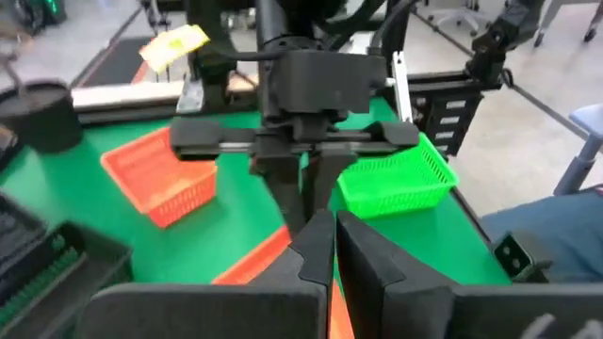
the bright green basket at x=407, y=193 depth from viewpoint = 404 mm
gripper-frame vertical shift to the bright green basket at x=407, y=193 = 108 mm down
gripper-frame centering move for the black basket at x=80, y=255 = 302 mm to the left; 179 mm down
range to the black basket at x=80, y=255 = 393 mm
